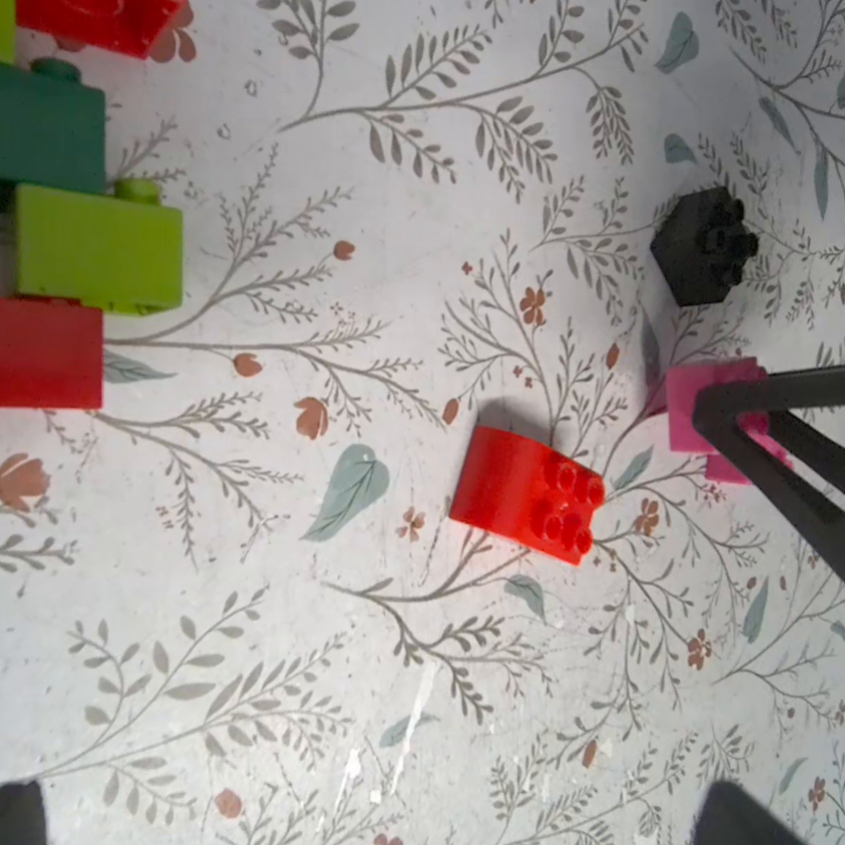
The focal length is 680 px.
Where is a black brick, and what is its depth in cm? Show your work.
Pixel: (704, 245)
Endpoints: (683, 195), (726, 297)
Span in the image = √((726 - 683)² + (297 - 195)²) = 111 px
Actual span ≈ 4.3 cm
Distance = focal length · actual span / span in the image = 680 · 4.3 / 111 = 26.3 cm
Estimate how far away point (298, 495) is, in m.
0.196
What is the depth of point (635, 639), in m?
0.287
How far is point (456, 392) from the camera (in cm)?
22.5
